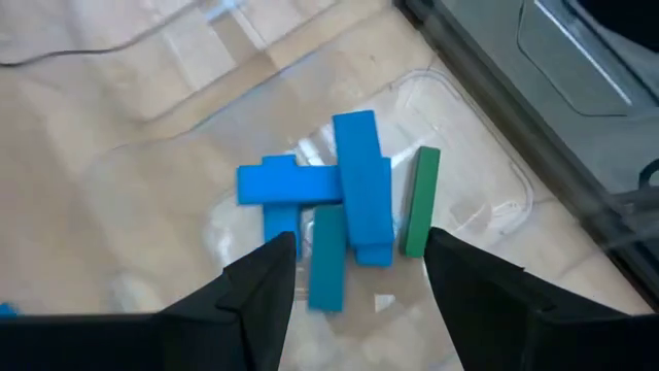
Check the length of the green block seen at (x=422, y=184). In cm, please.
Around 7.5cm.
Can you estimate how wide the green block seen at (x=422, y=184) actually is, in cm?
Around 1.7cm.
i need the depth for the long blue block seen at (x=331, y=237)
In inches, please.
Around 9.1in.
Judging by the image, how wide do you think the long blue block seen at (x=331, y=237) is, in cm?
Around 2.3cm.
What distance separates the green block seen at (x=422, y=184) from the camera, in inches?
Around 8.9in.
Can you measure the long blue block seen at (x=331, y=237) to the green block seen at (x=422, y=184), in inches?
Around 2.8in.
